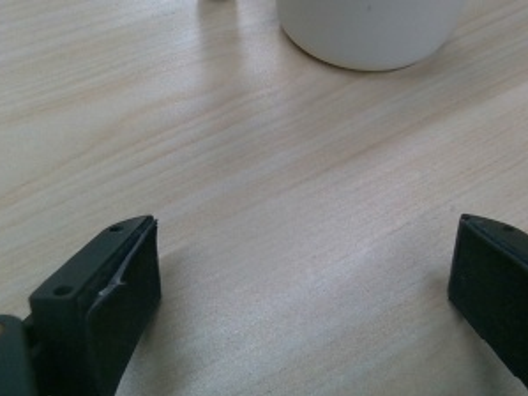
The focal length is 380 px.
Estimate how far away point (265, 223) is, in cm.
11.4
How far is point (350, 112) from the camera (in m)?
0.135
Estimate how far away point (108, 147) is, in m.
0.127
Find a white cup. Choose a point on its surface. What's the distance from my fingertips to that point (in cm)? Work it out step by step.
Where the fingertips would meet: at (301, 234), depth ≈ 11.2 cm
White cup: at (364, 34), depth ≈ 13.0 cm
Ahead = object depth - fingertip depth = 13.0 - 11.2 = 1.8 cm
Right of the fingertips ≈ 2.3 cm
Down from the fingertips ≈ -6.7 cm
Total distance = √(ahead² + right² + down²) = √(1.8² + 2.3² + (-6.7)²) = 7.3 cm
